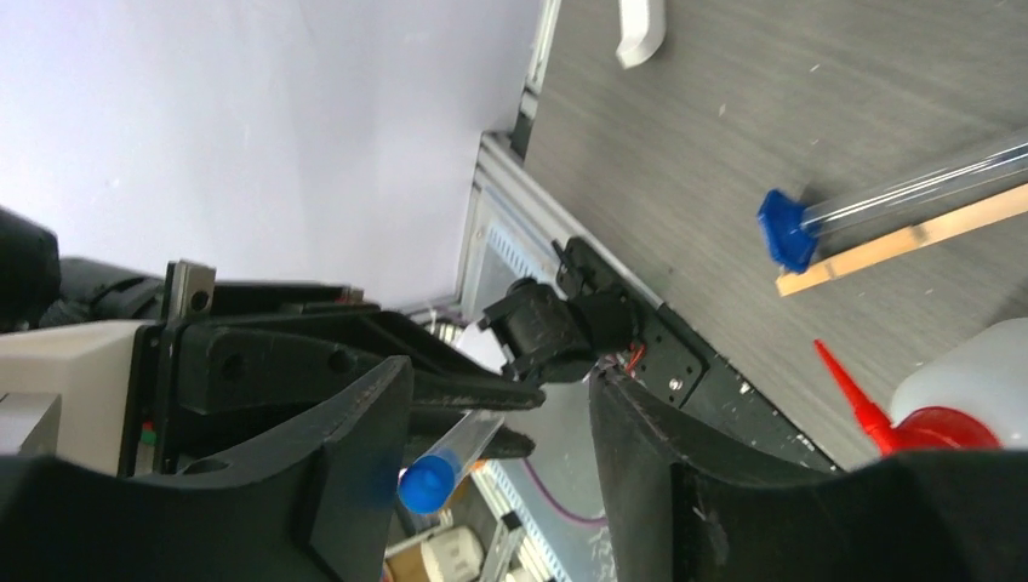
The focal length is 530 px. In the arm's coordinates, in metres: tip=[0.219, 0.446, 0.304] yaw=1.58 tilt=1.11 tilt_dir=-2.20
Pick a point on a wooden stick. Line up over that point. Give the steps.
Wooden stick: pixel (1004, 205)
Where the gripper would land: (922, 249)
Error right in the picture: about 0.028 m
Error up in the picture: about 0.027 m
Picture right, in the arm's axes = (cos(yaw), sin(yaw)) = (cos(1.58), sin(1.58)) = (-0.009, 1.000)
Picture up, in the arm's axes = (-sin(yaw), cos(yaw)) = (-1.000, -0.009)
Move = error right * picture right + error up * picture up = 0.028 * (-0.009, 1.000) + 0.027 * (-1.000, -0.009) = (-0.027, 0.028) m
New position = tip + move = (0.219, 0.446) + (-0.027, 0.028) = (0.192, 0.474) m
Distance to move = sqrt((-0.027)^2 + 0.028^2) = 0.039 m
Lined up before the move (within 0.02 m)? 0.039 >= 0.02, so no
